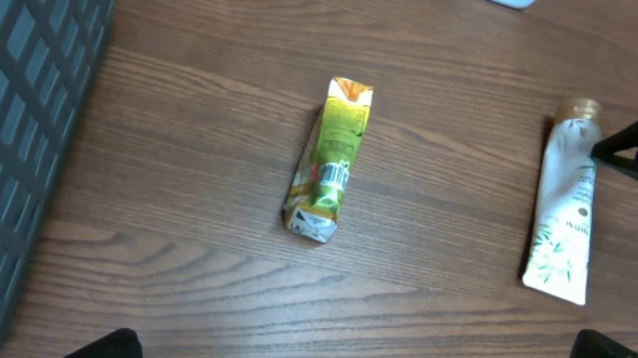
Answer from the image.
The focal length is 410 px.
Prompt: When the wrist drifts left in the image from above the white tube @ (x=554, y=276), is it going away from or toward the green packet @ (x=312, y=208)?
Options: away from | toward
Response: toward

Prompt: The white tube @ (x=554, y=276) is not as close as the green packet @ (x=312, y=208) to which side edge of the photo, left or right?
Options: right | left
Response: left

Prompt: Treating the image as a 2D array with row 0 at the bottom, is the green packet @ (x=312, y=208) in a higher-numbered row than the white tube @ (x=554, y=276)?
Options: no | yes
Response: yes

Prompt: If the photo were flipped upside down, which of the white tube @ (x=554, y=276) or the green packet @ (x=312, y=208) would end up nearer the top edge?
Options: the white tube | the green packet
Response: the white tube

